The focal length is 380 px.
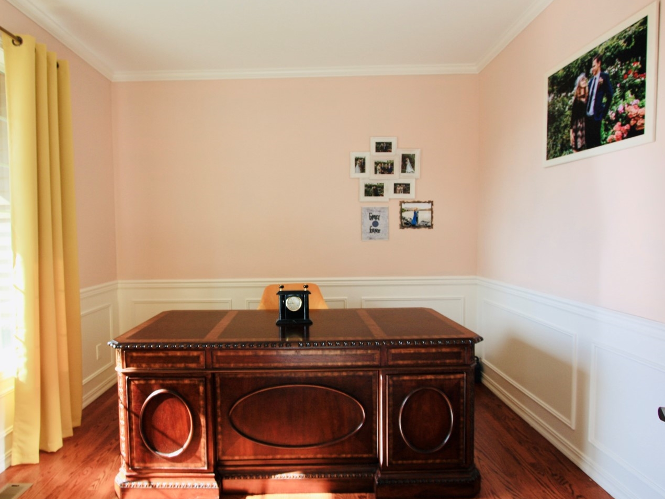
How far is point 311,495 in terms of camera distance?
201cm

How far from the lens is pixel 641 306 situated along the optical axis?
2.00 meters

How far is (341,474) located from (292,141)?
2.80 metres

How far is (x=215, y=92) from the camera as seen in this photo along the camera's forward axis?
359 centimetres

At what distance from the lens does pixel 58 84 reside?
8.38 feet

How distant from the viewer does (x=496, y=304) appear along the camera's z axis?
11.2 feet

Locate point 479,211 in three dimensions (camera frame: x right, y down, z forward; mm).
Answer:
(1373, -356, 3758)

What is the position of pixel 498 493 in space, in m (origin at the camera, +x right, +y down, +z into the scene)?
(0.88, 1.30, 2.08)

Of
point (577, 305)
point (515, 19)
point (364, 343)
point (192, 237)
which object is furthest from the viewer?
point (192, 237)

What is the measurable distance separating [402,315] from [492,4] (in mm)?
2217

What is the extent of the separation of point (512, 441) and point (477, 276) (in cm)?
155

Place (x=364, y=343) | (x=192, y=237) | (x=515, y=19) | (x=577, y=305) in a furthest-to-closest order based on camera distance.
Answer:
1. (x=192, y=237)
2. (x=515, y=19)
3. (x=577, y=305)
4. (x=364, y=343)

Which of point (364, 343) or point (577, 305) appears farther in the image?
point (577, 305)

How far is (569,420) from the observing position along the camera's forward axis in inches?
96.5

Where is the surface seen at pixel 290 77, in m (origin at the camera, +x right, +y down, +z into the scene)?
(-0.41, -1.61, 3.61)

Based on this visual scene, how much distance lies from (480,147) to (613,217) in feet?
5.78

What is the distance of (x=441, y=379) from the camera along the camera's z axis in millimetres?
1981

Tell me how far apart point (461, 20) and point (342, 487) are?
3.23 m

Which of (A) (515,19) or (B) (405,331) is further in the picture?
(A) (515,19)

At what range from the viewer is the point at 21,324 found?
2.13m

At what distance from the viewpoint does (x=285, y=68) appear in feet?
11.7

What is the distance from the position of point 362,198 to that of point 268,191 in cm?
91

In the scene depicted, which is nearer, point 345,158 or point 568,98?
point 568,98
